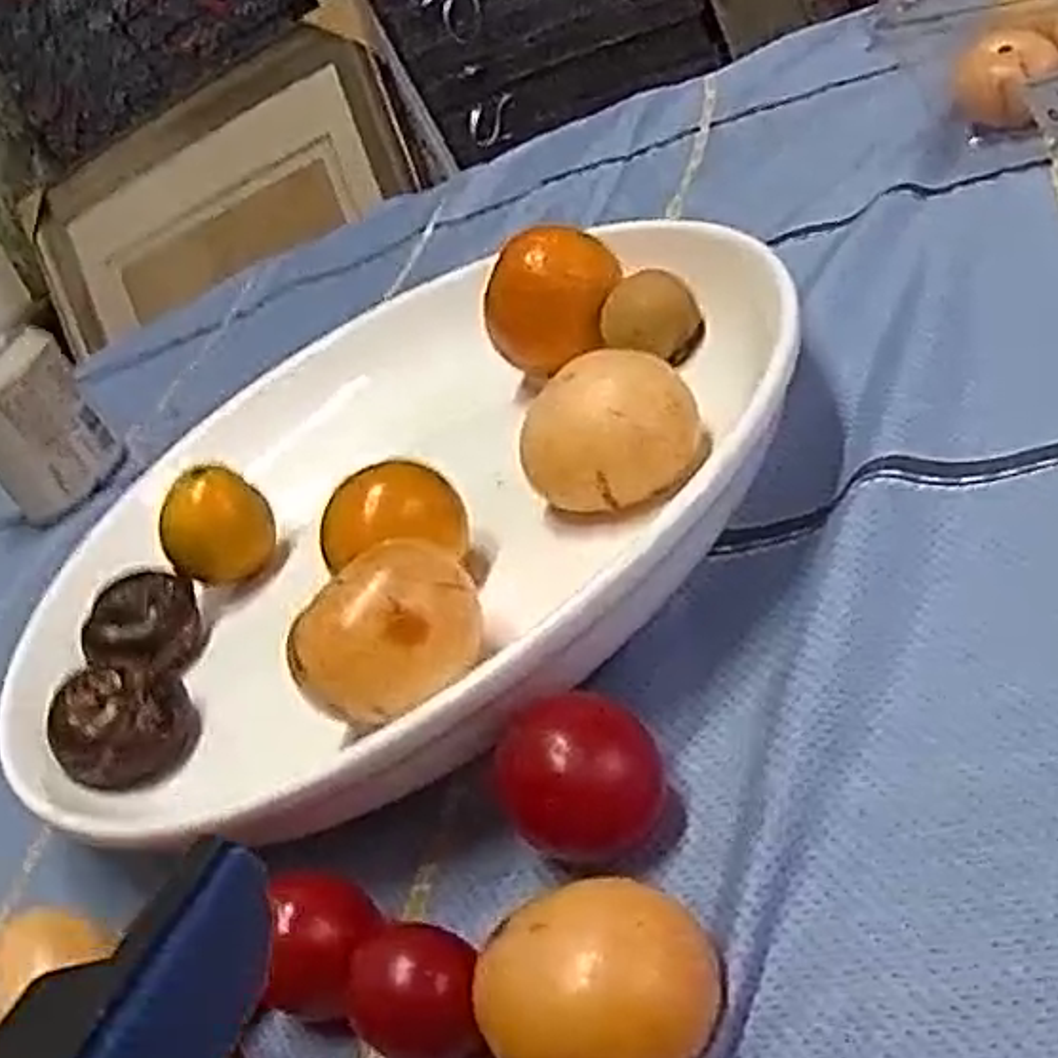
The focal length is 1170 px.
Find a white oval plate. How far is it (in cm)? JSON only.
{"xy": [398, 383], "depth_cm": 41.2}
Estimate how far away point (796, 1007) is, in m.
0.178
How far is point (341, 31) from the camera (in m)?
1.270
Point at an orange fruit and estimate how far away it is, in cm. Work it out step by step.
Location: (547, 280)
Opposite edges: (525, 374), (570, 227)
Apparent size = √((570 − 525)² + (374 − 227)²) = 154 px
Real size ≈ 4.7 cm
Depth = focal length × real size / apparent size = 1170 × 4.7 / 154 = 35.7 cm
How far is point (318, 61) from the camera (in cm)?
130.9
